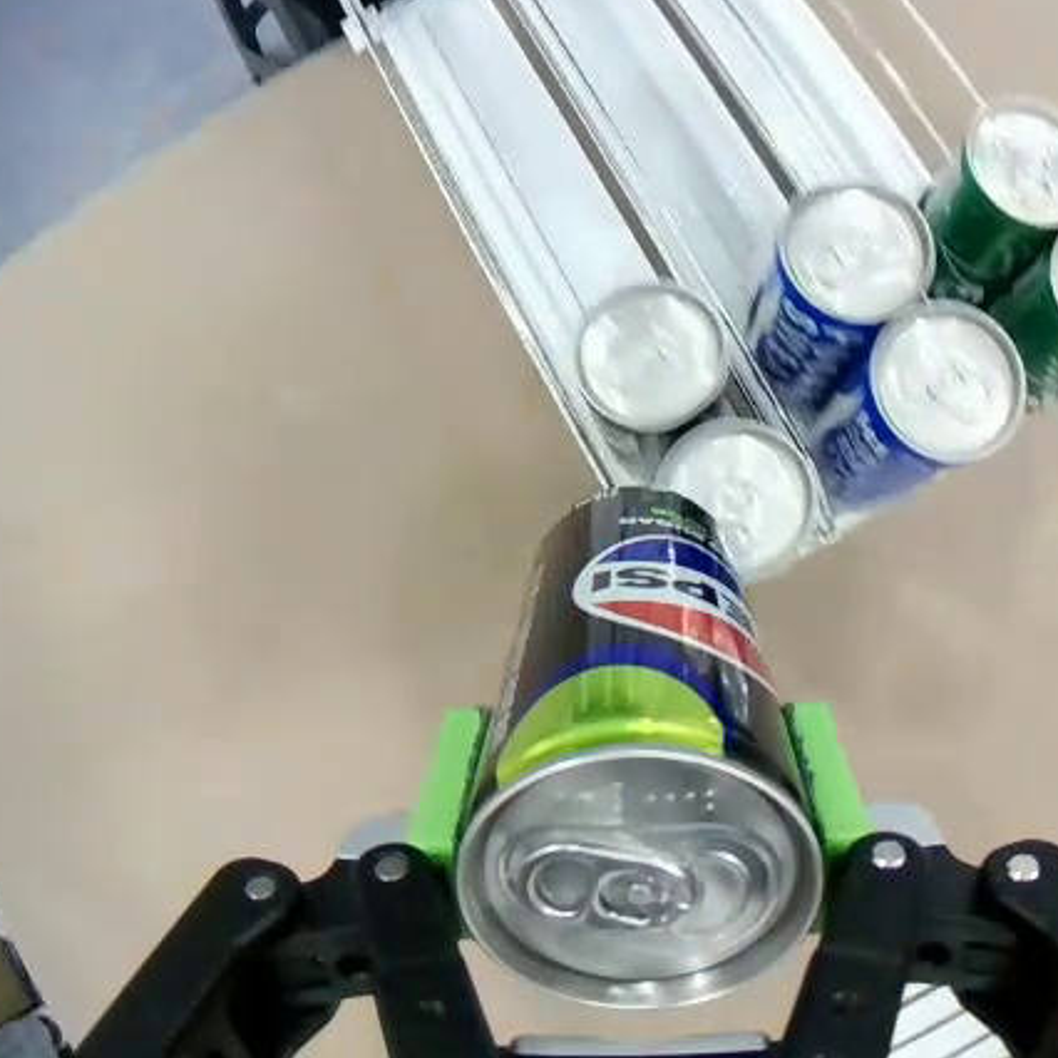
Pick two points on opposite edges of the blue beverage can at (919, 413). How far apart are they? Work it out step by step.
Real size ≈ 4.6 cm
Endpoints: (884, 333), (943, 467)
Size in the image = √((943 − 884)² + (467 − 333)²) = 146 px
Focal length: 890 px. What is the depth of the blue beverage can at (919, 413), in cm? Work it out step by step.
Distance from the camera = focal length × real size / size in the image = 890 × 4.6 / 146 = 28.0 cm
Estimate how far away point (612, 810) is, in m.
0.105
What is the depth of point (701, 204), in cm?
42.8
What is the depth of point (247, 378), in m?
0.430
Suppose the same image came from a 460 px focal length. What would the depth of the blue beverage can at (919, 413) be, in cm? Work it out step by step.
Distance from the camera = focal length × real size / size in the image = 460 × 4.6 / 146 = 14.5 cm
